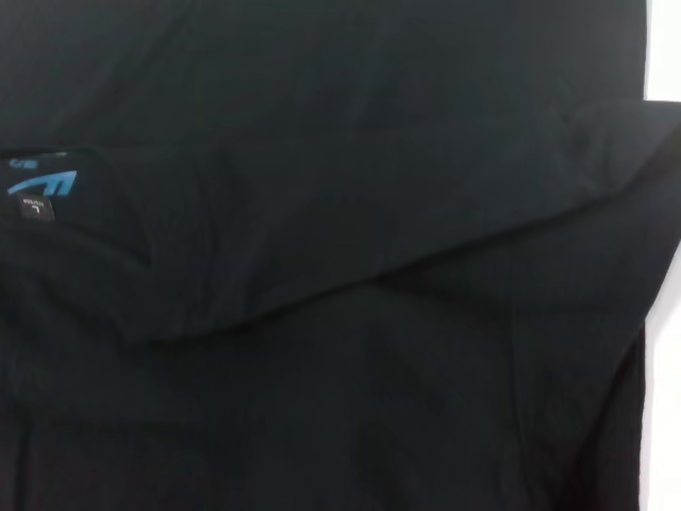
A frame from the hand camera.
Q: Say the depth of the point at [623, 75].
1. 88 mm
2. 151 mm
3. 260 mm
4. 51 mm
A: 3.
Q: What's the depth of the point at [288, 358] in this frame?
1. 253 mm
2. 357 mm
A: 1.
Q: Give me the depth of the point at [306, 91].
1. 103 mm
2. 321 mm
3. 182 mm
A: 2.
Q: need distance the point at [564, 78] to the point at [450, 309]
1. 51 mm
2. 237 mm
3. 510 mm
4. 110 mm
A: 4.
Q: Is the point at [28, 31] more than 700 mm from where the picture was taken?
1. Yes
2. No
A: 2.
